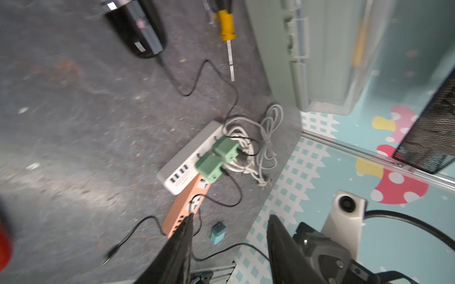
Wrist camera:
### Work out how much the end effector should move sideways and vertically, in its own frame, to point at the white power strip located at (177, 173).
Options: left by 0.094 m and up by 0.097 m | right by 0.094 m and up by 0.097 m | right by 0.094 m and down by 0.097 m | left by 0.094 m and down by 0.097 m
left by 0.094 m and down by 0.097 m

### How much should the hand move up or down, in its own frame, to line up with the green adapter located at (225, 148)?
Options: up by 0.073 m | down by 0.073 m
down by 0.073 m

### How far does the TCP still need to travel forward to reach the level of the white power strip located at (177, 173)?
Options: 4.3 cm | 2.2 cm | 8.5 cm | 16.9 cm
16.9 cm

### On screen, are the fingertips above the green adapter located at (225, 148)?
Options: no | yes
no

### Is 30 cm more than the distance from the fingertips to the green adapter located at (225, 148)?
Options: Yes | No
Yes

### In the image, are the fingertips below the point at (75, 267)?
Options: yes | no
no

